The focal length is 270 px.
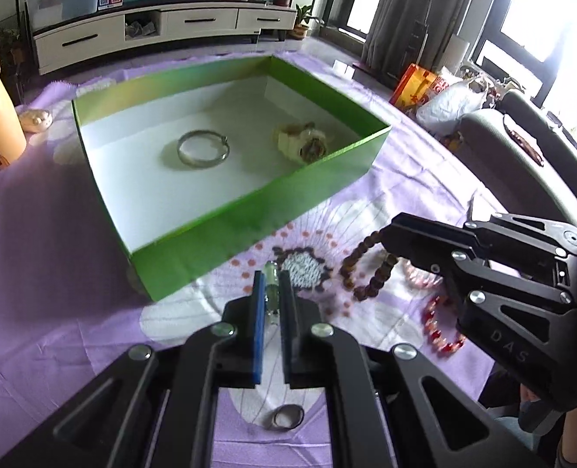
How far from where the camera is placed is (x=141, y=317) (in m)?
0.165

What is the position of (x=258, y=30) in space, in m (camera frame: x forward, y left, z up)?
(1.675, 0.211, 1.619)

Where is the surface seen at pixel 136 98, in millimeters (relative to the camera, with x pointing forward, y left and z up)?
(230, 166, 146)

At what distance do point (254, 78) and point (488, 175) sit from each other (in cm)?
98.9

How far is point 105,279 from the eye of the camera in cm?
17.1

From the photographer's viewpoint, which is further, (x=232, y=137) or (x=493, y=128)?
(x=493, y=128)

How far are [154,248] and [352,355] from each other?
10.8cm

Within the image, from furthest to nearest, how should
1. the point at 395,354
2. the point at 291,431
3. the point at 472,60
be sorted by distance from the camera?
the point at 472,60 → the point at 291,431 → the point at 395,354

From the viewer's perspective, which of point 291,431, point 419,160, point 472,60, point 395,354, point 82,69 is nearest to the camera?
point 395,354

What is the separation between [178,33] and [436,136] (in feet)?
5.636

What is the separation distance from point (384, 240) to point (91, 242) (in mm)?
224

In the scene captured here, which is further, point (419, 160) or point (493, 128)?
point (493, 128)

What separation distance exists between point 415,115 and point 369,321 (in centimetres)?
131.2

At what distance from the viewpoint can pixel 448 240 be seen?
0.415 ft

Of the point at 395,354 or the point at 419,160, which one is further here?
the point at 419,160

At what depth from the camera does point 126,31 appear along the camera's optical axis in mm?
1091

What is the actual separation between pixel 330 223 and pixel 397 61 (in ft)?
7.485

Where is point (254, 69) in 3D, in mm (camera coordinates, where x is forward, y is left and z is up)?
(317, 44, 227)

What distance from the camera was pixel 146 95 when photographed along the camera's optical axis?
0.782 feet

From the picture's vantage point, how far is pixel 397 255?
145 millimetres

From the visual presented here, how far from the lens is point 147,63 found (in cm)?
123.1

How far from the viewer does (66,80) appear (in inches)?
39.15

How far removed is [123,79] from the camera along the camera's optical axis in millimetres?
334
